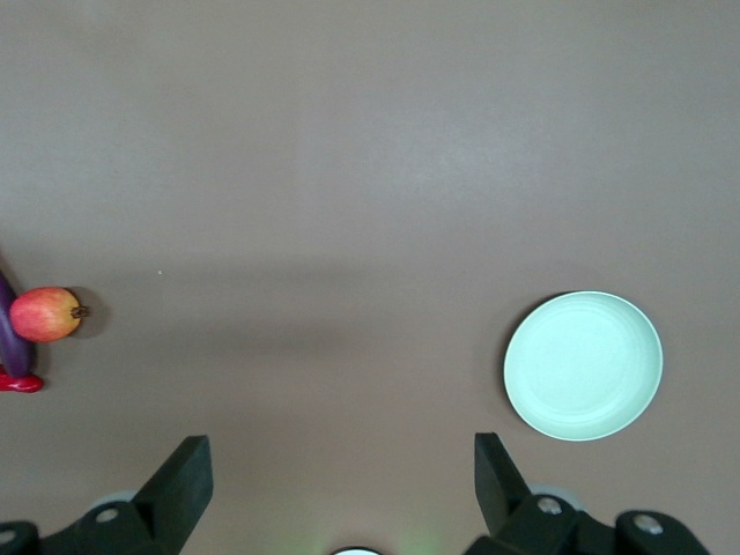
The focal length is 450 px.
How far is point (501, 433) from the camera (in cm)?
67.9
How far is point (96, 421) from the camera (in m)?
0.693
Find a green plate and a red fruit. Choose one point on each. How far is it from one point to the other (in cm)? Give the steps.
Green plate: at (584, 355), depth ~ 64.9 cm
Red fruit: at (47, 312), depth ~ 60.2 cm
Offset across the image ~ 75.3 cm
Depth offset = 64.9 - 60.2 = 4.7 cm
Straight-line distance = sqrt(offset across the image**2 + depth offset**2) = sqrt(75.3**2 + 4.7**2) = 75.4 cm
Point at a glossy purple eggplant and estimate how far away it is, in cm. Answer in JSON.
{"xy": [16, 352], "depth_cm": 62.7}
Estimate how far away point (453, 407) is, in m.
0.674
